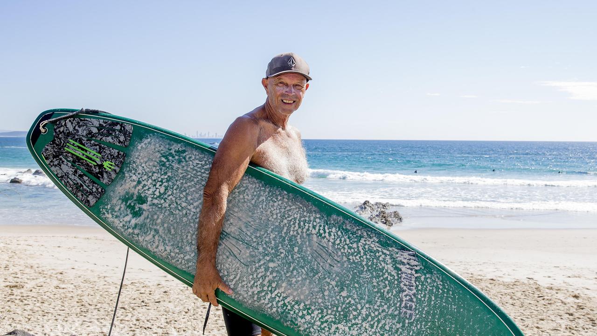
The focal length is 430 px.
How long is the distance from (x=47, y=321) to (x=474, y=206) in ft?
33.2

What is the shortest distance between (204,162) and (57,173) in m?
0.82

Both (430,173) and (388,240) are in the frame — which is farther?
(430,173)

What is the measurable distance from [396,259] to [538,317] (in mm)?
2385

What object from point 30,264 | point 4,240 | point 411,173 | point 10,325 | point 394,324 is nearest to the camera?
point 394,324

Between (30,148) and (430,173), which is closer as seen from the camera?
(30,148)

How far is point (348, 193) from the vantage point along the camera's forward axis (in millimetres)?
14219

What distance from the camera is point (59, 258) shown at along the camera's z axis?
5.12 metres

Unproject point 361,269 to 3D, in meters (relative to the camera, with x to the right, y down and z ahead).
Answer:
(0.29, 0.46, 1.98)

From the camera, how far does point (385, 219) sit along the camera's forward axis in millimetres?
8344

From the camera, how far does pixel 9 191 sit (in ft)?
37.8

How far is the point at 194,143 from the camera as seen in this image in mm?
2033

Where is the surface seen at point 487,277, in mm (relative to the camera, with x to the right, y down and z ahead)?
(2128, 1236, 4883)

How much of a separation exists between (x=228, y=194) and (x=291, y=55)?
0.65 meters

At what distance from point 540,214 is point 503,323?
30.8ft

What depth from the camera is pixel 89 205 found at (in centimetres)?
211

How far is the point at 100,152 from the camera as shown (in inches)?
83.7

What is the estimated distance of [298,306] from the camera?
6.27ft

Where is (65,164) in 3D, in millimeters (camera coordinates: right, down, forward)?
(-1171, -15, 2182)

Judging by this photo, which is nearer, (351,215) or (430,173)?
(351,215)

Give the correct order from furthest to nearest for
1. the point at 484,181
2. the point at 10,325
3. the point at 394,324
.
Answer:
the point at 484,181
the point at 10,325
the point at 394,324

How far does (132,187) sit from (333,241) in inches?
38.4

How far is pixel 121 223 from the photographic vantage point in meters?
2.05
